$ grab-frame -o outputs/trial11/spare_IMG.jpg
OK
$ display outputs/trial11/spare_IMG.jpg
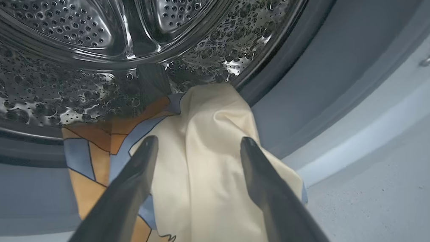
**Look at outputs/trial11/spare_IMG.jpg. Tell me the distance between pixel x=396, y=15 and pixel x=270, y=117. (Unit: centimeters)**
About 10.9cm apart.

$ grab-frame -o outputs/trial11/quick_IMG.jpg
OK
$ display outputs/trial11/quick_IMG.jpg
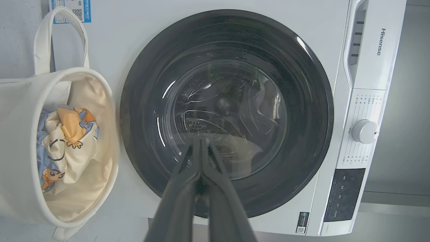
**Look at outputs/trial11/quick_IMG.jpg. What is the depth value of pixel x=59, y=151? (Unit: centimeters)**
Looks like 33.6cm.

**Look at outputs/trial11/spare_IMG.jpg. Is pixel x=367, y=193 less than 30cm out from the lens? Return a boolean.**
False

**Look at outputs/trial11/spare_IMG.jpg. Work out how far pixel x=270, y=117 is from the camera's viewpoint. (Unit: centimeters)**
Estimated at 18.6cm.

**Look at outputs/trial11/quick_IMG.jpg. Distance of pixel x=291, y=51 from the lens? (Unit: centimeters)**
Maybe 44.3cm.

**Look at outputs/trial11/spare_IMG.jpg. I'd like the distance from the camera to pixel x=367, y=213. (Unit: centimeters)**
About 58.3cm.

